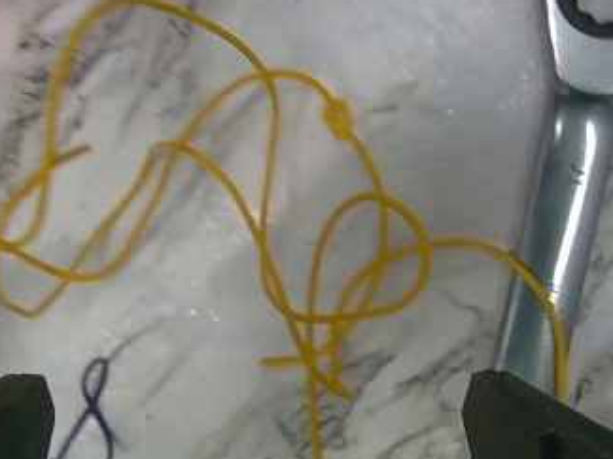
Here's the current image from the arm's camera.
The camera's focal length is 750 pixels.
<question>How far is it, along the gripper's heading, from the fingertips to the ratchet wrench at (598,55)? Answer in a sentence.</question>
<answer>In the pointing direction, the distance still to close between the jaws and the ratchet wrench at (598,55) is 68 millimetres.</answer>
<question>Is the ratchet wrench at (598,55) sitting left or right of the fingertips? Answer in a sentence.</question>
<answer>To grasp the ratchet wrench at (598,55), the jaws have to slide right.</answer>
